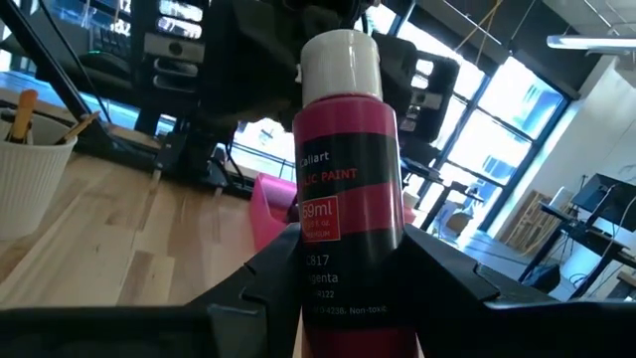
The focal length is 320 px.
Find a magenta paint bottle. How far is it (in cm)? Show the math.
Pixel: (345, 133)
Edges: (298, 200), (400, 191)
Apparent size = sqrt((400 - 298)**2 + (200 - 191)**2) = 102 px
Real size ~ 2.9 cm
Depth = focal length * real size / apparent size = 320 * 2.9 / 102 = 9.1 cm
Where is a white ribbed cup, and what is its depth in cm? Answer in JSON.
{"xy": [32, 163], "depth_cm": 29.1}
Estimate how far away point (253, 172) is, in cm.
71.5
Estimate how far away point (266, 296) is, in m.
0.060
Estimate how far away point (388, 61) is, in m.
0.166
